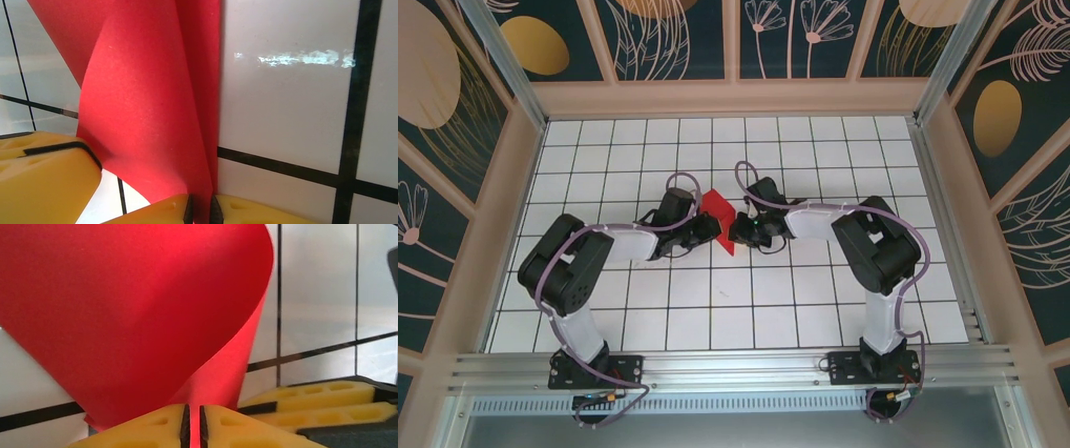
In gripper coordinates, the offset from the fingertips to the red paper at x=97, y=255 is 3.0 cm to the left, 4.3 cm up and 2.3 cm forward.
